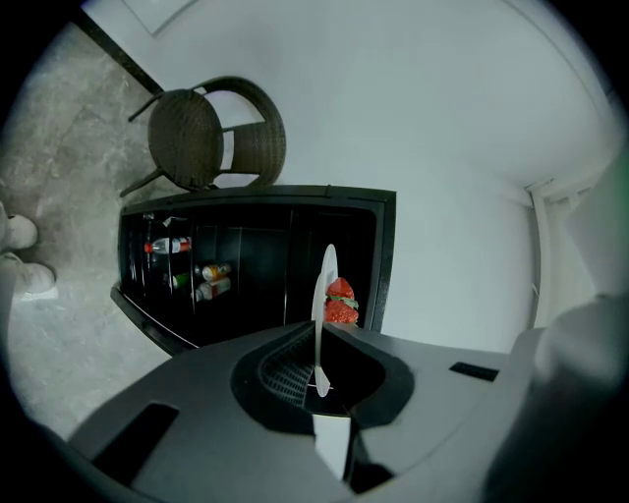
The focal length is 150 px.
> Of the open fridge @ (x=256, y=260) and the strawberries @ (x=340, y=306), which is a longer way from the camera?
The open fridge.
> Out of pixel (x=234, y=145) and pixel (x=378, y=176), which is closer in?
Pixel (x=234, y=145).
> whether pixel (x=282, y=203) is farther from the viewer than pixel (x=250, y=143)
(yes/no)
No.
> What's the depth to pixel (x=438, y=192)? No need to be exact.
Roughly 71 cm.
